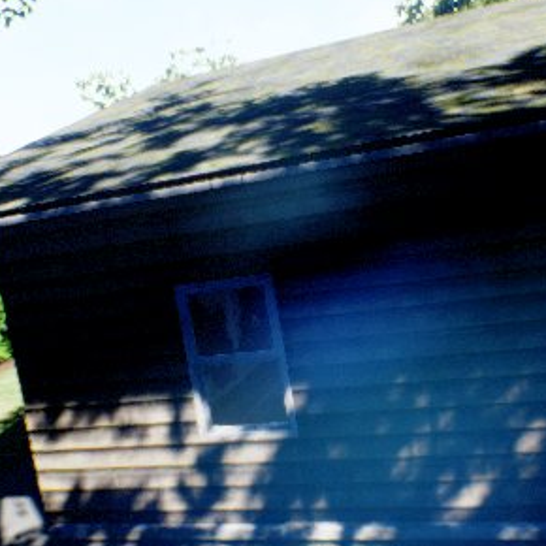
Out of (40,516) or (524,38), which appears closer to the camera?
(524,38)

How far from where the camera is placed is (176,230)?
5940mm

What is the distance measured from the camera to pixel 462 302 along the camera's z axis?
5132 mm

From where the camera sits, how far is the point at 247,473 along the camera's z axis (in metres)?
6.10

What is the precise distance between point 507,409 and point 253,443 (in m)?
2.44

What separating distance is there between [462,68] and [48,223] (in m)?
4.39

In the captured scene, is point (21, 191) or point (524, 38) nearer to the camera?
point (21, 191)

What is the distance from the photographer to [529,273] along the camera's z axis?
4912 mm

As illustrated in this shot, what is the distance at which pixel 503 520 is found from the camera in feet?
17.4

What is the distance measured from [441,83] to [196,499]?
15.4ft

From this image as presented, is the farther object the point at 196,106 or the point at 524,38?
the point at 196,106

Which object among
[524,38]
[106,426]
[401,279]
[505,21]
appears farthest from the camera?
[505,21]

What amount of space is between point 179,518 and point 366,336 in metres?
2.86

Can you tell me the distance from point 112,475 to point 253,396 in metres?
4.21

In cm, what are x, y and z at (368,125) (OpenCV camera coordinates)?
(70, -108, 430)

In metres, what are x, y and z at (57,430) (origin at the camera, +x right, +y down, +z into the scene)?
(-2.31, 1.69, 6.79)

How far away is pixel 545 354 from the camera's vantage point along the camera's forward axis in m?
4.97

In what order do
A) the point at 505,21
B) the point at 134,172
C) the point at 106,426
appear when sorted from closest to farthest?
1. the point at 134,172
2. the point at 106,426
3. the point at 505,21

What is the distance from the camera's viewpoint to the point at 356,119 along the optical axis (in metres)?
4.56

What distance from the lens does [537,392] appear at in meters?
5.04

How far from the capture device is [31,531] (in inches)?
289

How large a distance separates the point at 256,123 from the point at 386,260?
5.61ft

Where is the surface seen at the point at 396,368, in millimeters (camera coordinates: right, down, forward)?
(1138, 853, 5421)
